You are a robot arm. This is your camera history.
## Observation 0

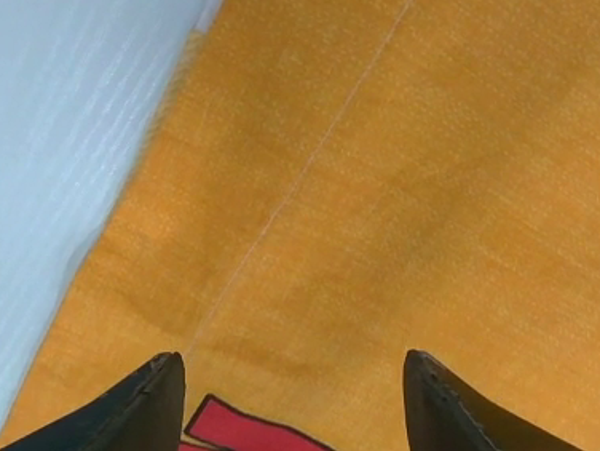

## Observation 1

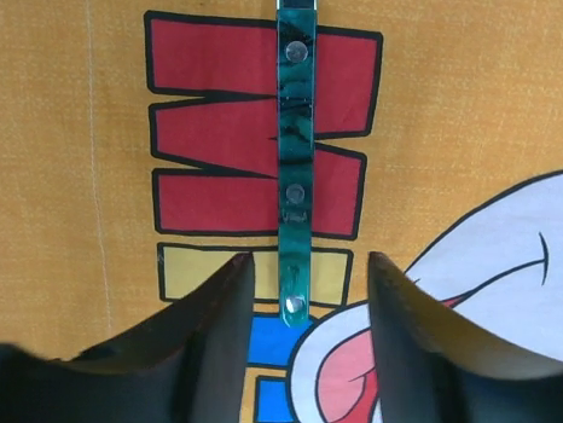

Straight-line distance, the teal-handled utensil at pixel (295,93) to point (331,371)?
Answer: 124 mm
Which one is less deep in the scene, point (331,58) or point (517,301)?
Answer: point (331,58)
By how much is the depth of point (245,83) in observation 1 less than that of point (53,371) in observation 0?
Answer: 84 mm
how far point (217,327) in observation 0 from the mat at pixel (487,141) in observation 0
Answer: 113 mm
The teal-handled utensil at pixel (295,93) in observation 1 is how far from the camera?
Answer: 151 mm
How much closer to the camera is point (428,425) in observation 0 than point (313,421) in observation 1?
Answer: 102 mm
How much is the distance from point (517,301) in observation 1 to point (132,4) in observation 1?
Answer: 185 mm
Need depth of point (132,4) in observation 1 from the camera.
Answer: 142 mm
